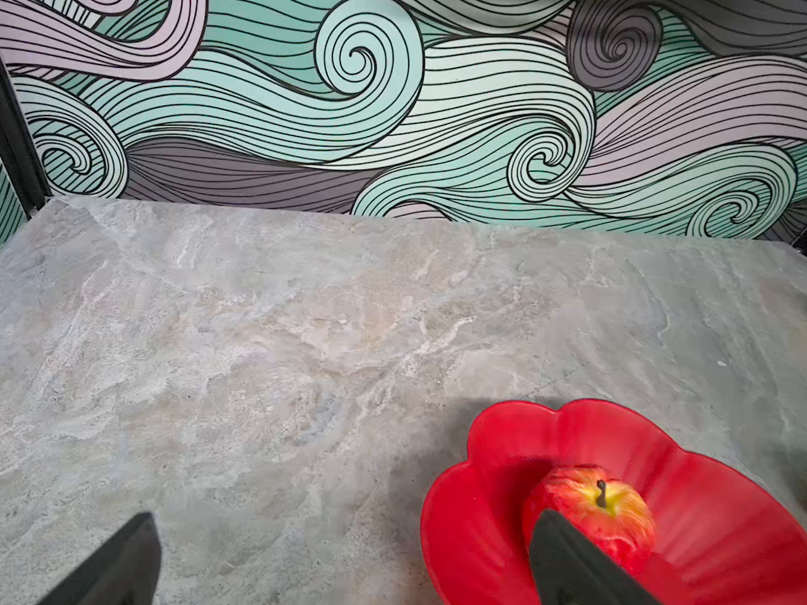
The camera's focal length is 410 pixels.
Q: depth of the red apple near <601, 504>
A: Around 9.4 in
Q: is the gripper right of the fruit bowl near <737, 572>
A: No
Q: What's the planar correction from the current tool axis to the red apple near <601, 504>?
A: Right 6.0 in / down 4.8 in
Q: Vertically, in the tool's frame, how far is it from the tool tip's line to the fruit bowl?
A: Down 7.1 in
